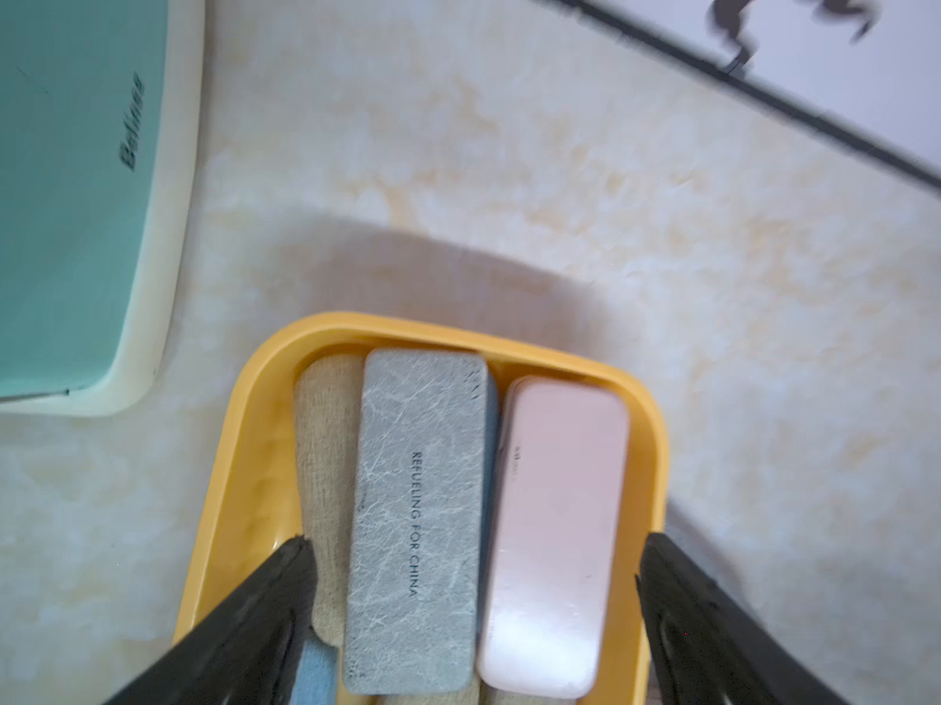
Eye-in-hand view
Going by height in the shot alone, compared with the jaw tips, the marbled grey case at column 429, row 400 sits higher.
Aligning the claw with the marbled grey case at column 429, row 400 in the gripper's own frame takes 20 millimetres left and 28 millimetres down.
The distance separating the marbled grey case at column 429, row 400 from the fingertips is 110 millimetres.
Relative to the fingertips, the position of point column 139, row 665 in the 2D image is lower.
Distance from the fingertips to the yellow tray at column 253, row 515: 166 millimetres.
